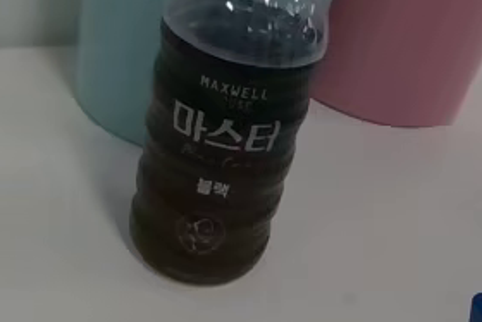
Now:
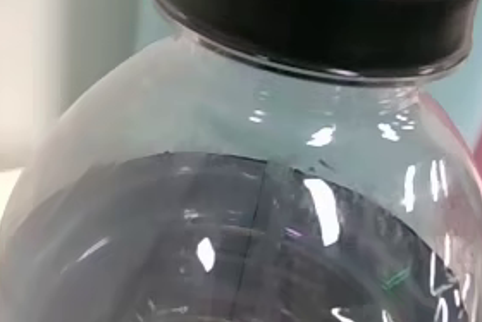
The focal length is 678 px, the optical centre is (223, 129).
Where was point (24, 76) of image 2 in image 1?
out of view
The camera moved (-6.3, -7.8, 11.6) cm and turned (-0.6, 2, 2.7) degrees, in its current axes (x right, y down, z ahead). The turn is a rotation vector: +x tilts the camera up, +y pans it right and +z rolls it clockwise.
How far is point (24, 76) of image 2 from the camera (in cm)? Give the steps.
Match in image 1: out of view, so can't triangulate
Depth by eye ≈ 33.2 cm
